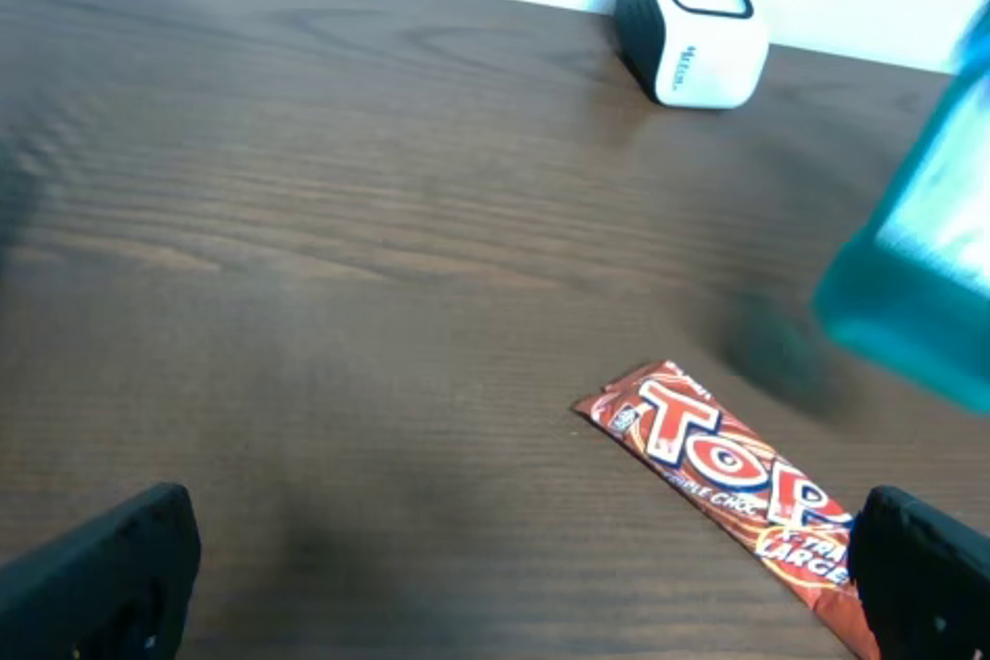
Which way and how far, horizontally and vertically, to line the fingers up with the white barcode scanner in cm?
right by 11.6 centimetres, up by 3.0 centimetres
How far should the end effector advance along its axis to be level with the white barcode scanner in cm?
42.5 centimetres
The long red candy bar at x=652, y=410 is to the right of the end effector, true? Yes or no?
yes
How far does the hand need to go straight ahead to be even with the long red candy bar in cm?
16.1 centimetres
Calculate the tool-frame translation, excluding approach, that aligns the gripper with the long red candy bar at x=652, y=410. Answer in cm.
right by 5.5 centimetres, down by 9.9 centimetres
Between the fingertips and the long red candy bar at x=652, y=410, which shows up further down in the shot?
the fingertips
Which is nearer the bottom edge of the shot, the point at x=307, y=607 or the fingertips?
the point at x=307, y=607
